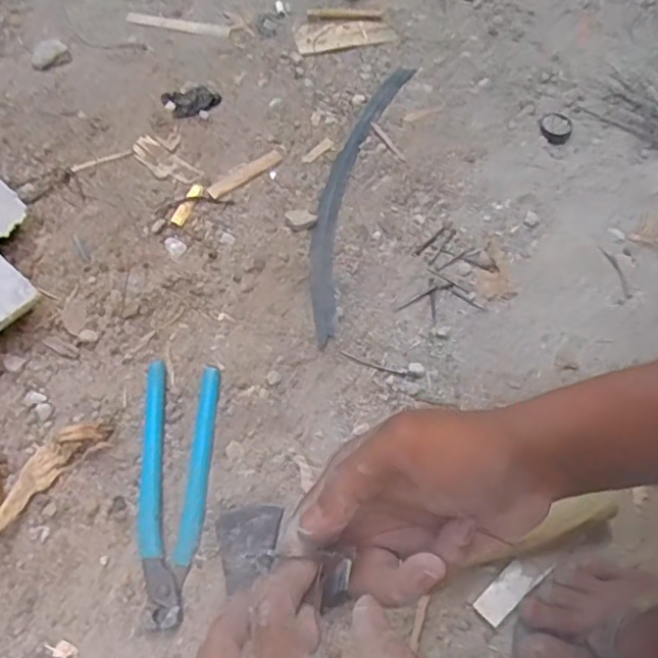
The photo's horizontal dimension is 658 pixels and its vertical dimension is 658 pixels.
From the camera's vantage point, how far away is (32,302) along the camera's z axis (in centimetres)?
57.7

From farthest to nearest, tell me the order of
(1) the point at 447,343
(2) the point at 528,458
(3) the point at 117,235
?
(3) the point at 117,235 → (1) the point at 447,343 → (2) the point at 528,458

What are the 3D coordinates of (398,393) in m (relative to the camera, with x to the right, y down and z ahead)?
(0.063, 0.059, 0.570)

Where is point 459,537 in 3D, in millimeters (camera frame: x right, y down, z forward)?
(60, 95, 283)

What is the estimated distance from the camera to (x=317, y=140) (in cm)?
73.5

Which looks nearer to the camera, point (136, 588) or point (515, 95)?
point (136, 588)

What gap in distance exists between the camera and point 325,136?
2.439 ft

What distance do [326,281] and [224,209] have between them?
0.144m

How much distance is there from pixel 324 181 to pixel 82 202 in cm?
26.0

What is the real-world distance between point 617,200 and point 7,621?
70.0 cm

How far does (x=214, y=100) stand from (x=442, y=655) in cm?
65.0

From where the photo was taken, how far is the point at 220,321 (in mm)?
619

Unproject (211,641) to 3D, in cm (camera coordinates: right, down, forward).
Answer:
(-4.1, 11.0, 22.0)

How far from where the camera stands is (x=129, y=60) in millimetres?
804

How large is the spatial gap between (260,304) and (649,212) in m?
0.428

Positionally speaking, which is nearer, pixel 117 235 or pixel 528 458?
pixel 528 458

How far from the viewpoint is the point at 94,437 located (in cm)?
52.6

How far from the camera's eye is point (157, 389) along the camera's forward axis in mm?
570

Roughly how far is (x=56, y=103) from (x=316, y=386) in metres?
0.481

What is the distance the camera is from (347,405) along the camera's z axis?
56.9cm

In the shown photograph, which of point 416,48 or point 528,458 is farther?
point 416,48

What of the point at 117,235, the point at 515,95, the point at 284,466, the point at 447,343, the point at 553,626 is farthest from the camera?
the point at 515,95

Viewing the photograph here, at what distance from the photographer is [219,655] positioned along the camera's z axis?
8.48 inches
